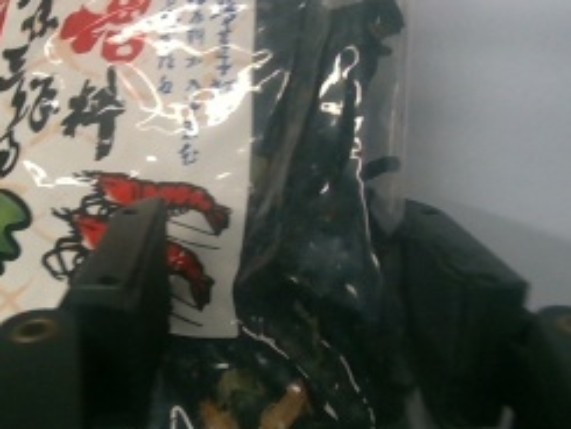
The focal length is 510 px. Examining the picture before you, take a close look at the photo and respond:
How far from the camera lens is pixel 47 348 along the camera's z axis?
0.059 meters

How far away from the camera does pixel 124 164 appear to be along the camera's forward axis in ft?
0.339

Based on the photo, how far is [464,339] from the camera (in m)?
0.071

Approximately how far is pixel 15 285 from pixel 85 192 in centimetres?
2.5

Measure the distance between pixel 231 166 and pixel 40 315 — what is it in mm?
46

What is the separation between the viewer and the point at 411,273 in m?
0.082

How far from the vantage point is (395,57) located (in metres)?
0.100

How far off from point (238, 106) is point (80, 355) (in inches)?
2.35

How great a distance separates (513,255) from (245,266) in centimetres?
5.2

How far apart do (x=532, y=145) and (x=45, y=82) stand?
0.112m

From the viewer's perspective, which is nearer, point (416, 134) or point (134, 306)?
point (134, 306)

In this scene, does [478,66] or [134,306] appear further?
[478,66]

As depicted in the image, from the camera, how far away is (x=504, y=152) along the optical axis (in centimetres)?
10.9

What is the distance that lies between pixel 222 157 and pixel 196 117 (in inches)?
0.45

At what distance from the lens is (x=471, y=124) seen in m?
0.112

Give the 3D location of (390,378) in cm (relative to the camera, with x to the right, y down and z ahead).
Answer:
(1.5, 2.4, 7.6)

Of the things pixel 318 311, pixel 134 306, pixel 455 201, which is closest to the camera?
pixel 134 306

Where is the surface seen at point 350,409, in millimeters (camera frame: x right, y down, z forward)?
(10, 31, 82)

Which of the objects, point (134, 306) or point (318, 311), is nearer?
point (134, 306)

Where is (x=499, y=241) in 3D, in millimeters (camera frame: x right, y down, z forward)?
(42, 5, 104)

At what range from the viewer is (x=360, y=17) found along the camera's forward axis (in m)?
0.103

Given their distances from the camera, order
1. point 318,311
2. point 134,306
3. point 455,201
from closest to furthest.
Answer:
1. point 134,306
2. point 318,311
3. point 455,201

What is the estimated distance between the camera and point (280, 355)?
85 millimetres
